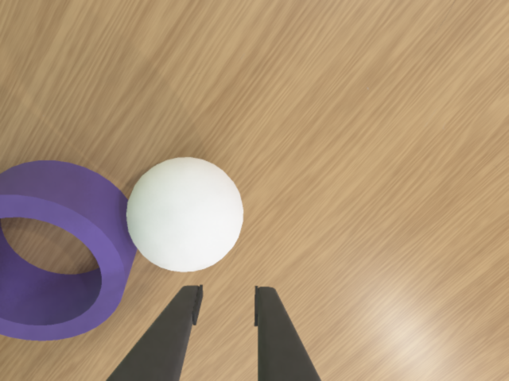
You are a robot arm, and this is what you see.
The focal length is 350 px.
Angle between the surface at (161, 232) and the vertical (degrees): 67 deg
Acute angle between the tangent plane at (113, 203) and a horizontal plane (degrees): 90 deg
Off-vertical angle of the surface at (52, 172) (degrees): 0 deg
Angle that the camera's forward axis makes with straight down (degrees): 27 deg
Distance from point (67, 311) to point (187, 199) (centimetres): 12.1 cm
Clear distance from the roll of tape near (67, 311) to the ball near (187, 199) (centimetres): 0.7 cm
